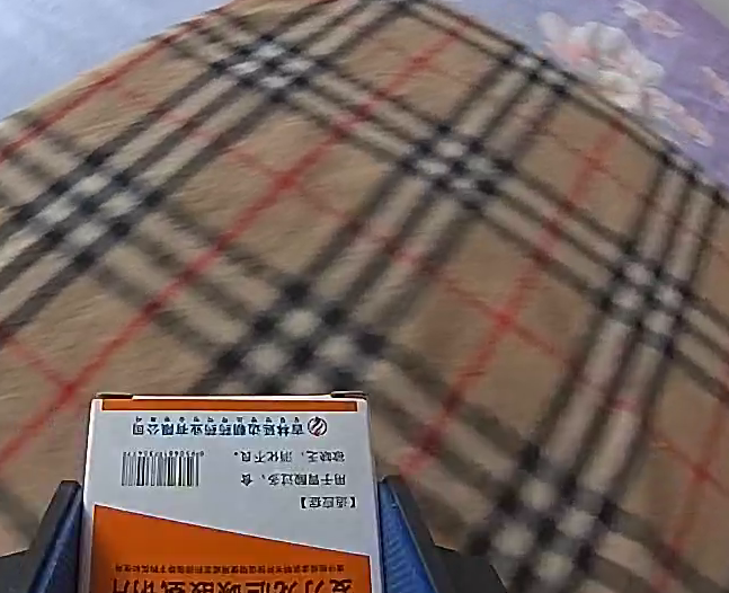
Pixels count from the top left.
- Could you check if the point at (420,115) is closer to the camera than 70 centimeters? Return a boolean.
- True
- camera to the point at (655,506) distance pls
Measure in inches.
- Around 7.7 inches
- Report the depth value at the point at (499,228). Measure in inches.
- Around 9.5 inches
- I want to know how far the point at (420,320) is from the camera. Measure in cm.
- Around 21.3 centimeters
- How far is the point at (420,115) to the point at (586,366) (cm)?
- Around 11.8 centimeters
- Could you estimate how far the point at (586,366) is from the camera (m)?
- Around 0.217 meters
